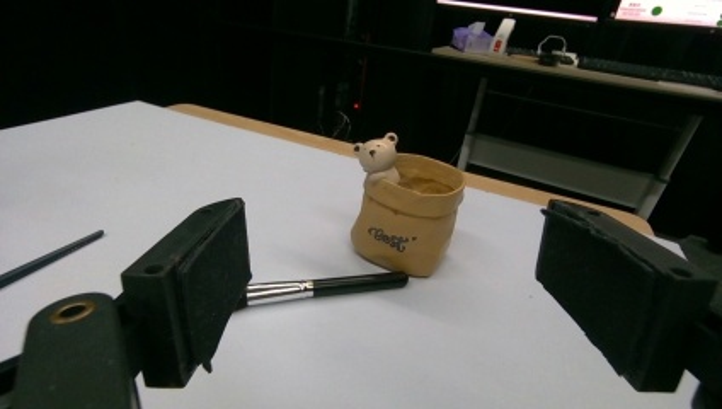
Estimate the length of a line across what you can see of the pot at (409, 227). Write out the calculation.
Actual span ≈ 9.6 cm
Edges: (381, 266), (413, 156)
Span in the image = √((413 - 381)² + (266 - 156)²) = 115 px
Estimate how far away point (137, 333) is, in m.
0.06
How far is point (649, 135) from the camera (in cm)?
142.3
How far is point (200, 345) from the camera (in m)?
0.07
